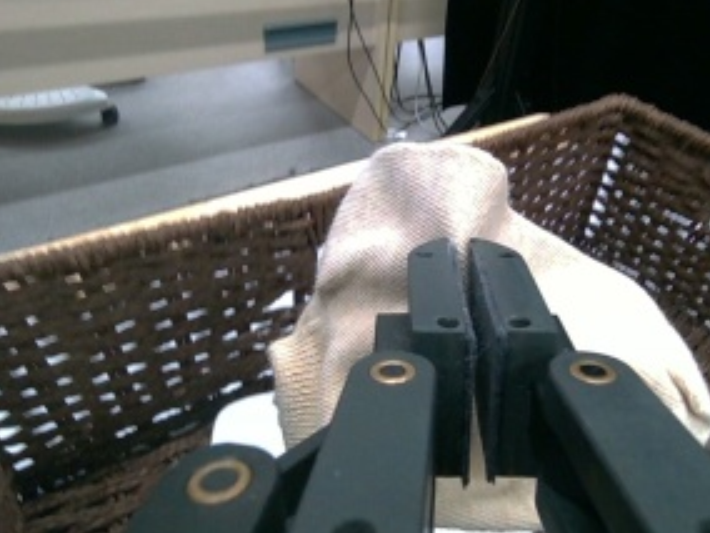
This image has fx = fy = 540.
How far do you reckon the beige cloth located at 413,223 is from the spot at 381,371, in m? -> The distance is about 0.065 m.
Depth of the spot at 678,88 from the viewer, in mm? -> Somewhere near 1185 mm.
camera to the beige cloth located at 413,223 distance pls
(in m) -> Around 0.132 m.
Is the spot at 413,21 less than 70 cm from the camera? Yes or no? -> No
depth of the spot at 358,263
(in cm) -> It's 13.4 cm away.
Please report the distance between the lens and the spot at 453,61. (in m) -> I'd estimate 1.573 m.
